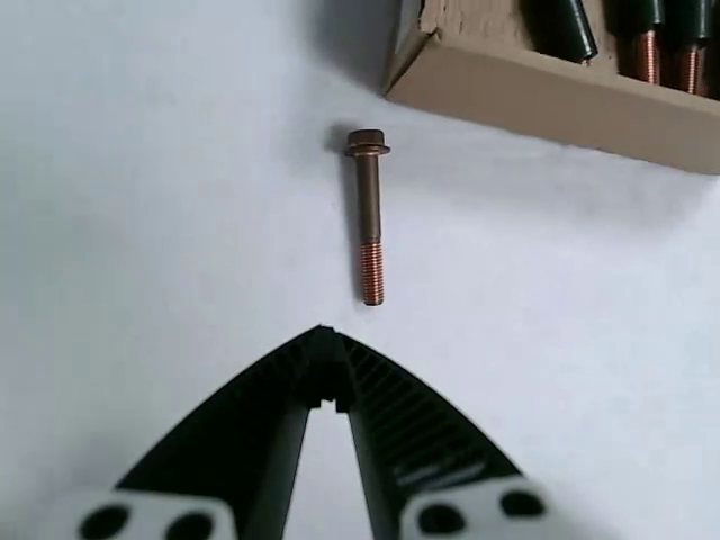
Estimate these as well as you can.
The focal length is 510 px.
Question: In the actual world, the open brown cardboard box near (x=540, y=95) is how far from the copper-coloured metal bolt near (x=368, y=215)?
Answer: 3.3 inches

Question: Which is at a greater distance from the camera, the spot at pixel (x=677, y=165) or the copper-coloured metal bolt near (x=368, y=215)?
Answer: the spot at pixel (x=677, y=165)

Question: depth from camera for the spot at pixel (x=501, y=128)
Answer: 9.7 inches

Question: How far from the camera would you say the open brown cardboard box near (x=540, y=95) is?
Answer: 7.9 inches

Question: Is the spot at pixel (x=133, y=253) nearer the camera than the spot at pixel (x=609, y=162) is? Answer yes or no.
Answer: yes

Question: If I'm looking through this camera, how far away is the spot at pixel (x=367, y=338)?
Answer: 9.2 inches

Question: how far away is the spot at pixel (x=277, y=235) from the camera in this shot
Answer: 9.0 inches

